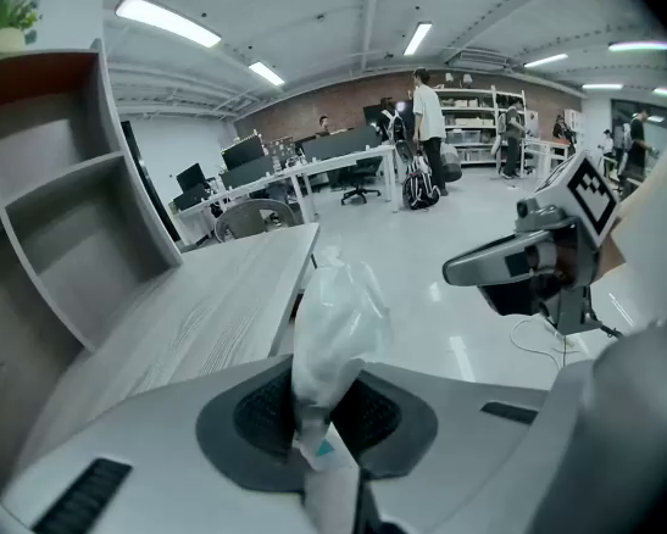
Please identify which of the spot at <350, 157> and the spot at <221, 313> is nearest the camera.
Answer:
The spot at <221, 313>
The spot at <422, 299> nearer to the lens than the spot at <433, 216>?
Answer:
Yes
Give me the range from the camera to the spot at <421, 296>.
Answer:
3.5 ft
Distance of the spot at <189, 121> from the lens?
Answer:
8.2 ft
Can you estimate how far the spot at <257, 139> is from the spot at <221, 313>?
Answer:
7.8 ft
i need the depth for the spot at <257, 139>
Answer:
5.9 ft
